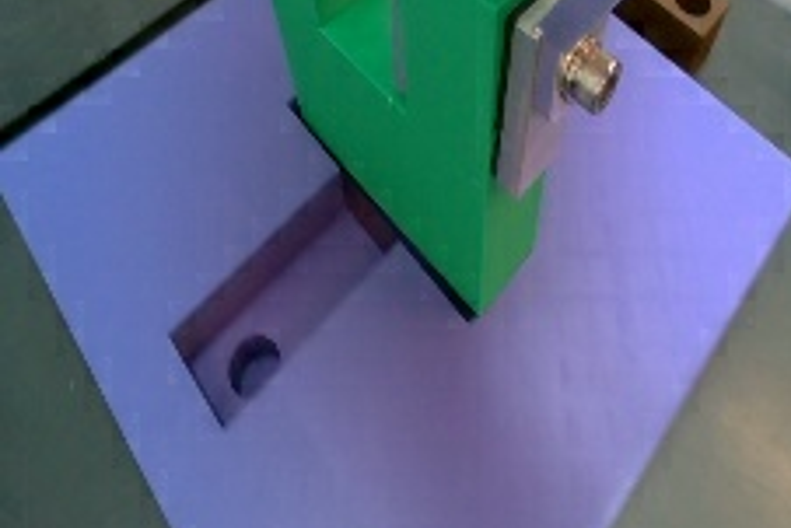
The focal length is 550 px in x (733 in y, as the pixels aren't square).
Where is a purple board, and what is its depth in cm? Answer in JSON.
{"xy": [418, 484], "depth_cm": 16.5}
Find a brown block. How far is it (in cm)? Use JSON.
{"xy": [680, 12], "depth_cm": 28.6}
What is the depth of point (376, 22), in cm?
17.2
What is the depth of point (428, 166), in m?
0.16
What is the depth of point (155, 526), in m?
0.21
